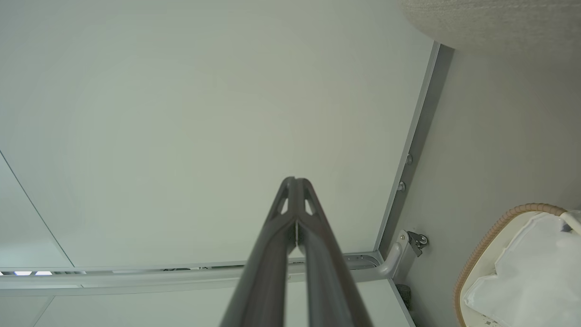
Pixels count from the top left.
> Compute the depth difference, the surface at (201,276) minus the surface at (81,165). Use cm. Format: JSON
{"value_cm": 18.0}
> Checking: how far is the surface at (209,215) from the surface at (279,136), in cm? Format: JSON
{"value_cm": 35.6}
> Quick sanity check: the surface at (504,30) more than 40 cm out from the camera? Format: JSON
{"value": false}
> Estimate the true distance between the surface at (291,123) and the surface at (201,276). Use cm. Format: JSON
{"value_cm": 62.3}
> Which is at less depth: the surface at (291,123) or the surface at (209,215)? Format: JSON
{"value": "surface at (291,123)"}
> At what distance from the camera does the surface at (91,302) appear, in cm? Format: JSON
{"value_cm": 70.6}
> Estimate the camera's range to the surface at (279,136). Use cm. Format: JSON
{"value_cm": 65.8}
